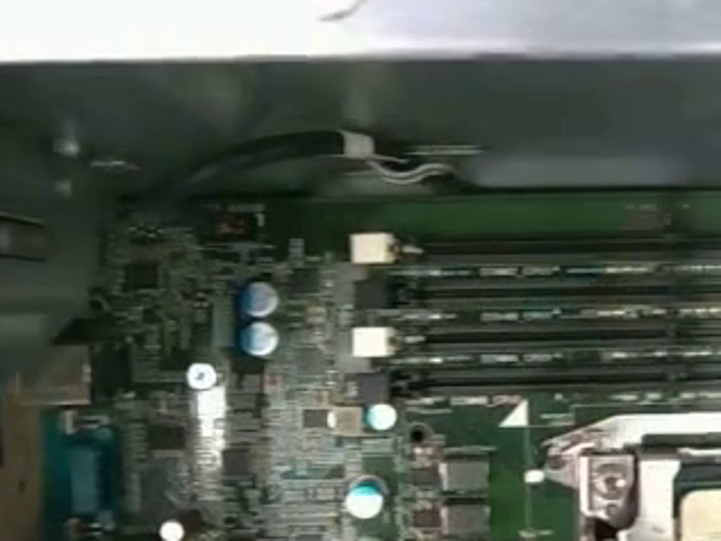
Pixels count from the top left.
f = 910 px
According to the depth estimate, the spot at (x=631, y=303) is 0.21 m from the camera.
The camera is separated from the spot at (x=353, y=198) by 0.22 m.
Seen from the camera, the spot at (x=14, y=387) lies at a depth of 0.20 m.
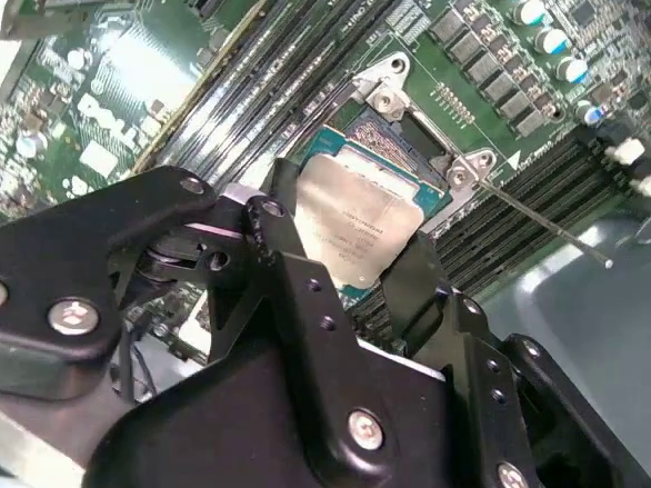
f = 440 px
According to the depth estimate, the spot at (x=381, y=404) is 0.07 m from the camera.
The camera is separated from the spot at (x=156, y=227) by 0.09 m.
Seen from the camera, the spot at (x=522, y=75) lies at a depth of 0.17 m.
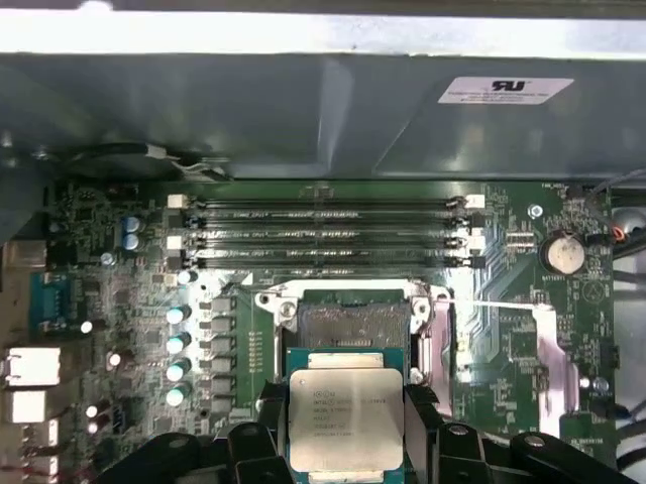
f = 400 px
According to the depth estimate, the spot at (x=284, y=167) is 0.19 m from the camera.
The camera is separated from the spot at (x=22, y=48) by 0.06 m.
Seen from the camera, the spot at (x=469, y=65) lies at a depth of 0.09 m.
